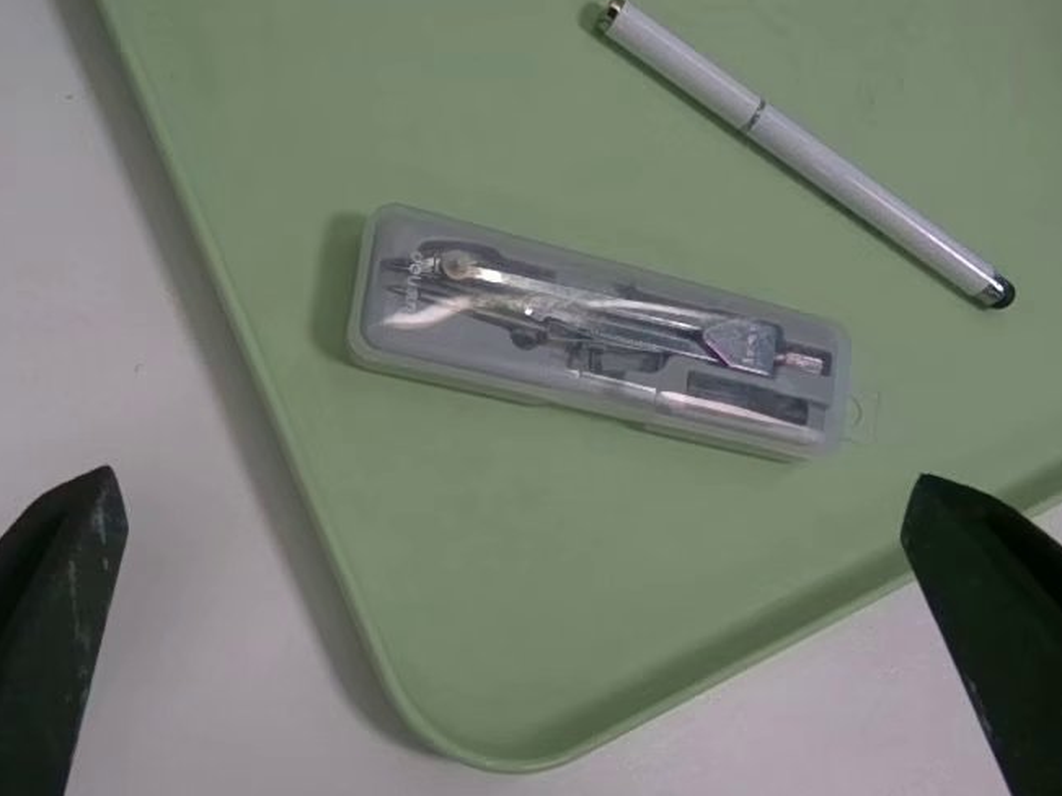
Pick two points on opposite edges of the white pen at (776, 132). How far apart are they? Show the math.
Physical size ≈ 13.7 cm
Endpoints: (605, 10), (1010, 301)
Apparent size = √((1010 - 605)² + (301 - 10)²) = 499 px
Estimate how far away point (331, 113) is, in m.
0.245
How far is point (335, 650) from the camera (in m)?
0.236
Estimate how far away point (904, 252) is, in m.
0.288
